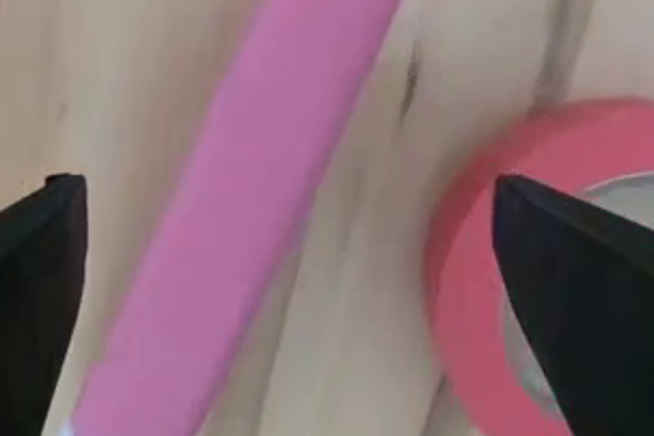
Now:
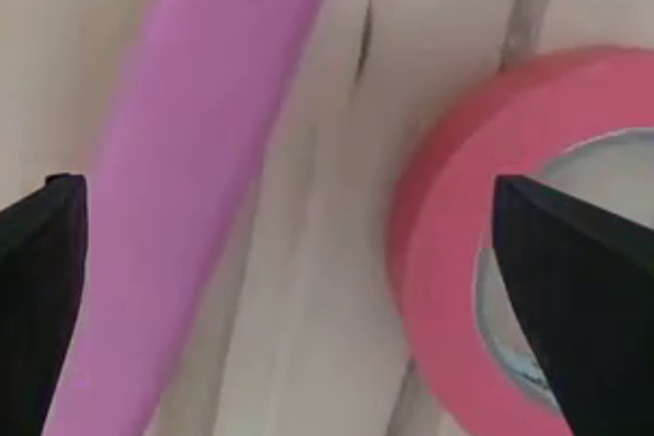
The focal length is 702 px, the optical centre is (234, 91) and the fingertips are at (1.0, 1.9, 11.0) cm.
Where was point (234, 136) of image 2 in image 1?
[302, 161]
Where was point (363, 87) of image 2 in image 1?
[406, 127]
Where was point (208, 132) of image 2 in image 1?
[280, 156]
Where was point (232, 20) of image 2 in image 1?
[305, 64]
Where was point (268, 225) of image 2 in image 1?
[315, 250]
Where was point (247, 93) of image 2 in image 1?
[314, 125]
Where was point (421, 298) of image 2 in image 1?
[453, 319]
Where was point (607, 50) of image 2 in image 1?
[630, 102]
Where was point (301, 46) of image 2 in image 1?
[359, 86]
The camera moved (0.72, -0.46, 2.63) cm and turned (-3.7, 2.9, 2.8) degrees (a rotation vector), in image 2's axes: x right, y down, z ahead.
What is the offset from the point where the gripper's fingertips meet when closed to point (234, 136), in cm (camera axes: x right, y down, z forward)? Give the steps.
In image 1: (302, 161)
Lens distortion: small
With the camera's turn undone = (302, 161) rotated by (3.7, -2.9, -2.8) degrees = (268, 113)
Parallax in x = 268 − 234 = 34 px
Pixels from centre = 268 − 234 = 34 px
Depth = (focal length × move right − pixels from centre × move ahead) / parallax = (702 × 0.72 − 34 × 2.63) / 34 = (505.44 − 89.42) / 34 = 416.02 / 34 = 12.2 cm
Right of the camera = (x − centre x) × depth / focal length = (234 − 234) × 12.2 / 702 = 0.0 cm
Down from the camera = (y − centre y) × depth / focal length = (136 − 91) × 12.2 / 702 = 0.8 cm
Offset = (right, down, depth) − fingertips = (0.0, 0.8, 12.2) − (1.0, 1.9, 11.0) = (-1.0, -1.1, 1.2) cm
Would closing now pinch that exact spot? no
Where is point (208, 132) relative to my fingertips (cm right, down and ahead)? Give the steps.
In image 1: (280, 156)
Lens distortion: small
With the camera's turn undone = (280, 156) rotated by (3.7, -2.9, -2.8) degrees = (246, 109)
Parallax in x = 246 − 208 = 38 px
Pixels from centre = 246 − 234 = 12 px
Depth = (focal length × move right − pixels from centre × move ahead) / parallax = (702 × 0.72 − 12 × 2.63) / 38 = (505.44 − 31.56) / 38 = 473.88 / 38 = 12.5 cm
Right of the camera = (x − centre x) × depth / focal length = (208 − 234) × 12.5 / 702 = -0.5 cm
Down from the camera = (y − centre y) × depth / focal length = (132 − 91) × 12.5 / 702 = 0.7 cm
Offset = (right, down, depth) − fingertips = (-0.5, 0.7, 12.5) − (1.0, 1.9, 11.0) = (-1.5, -1.2, 1.5) cm
Would closing now pinch that exact spot? no
